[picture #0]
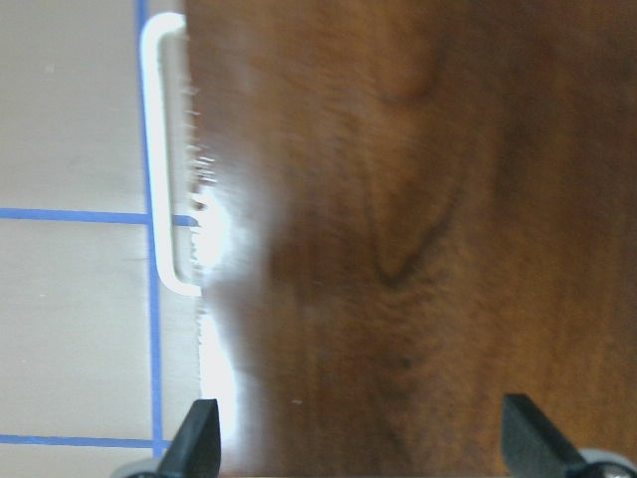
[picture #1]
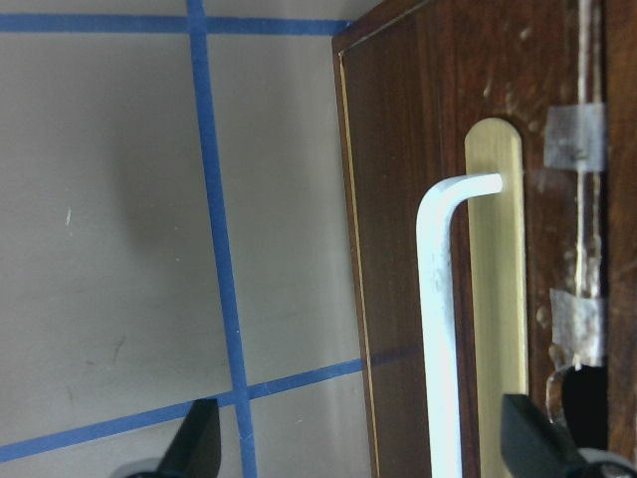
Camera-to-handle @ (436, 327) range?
about 0.177 m

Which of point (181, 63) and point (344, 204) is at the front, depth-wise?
point (181, 63)

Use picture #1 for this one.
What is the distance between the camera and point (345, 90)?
about 0.299 m

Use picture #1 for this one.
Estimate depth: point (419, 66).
about 0.218 m

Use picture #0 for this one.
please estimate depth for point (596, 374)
about 0.254 m

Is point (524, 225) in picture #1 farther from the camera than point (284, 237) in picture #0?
no

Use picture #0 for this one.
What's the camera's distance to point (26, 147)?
about 0.431 m

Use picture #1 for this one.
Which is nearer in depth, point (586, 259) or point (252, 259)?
point (586, 259)

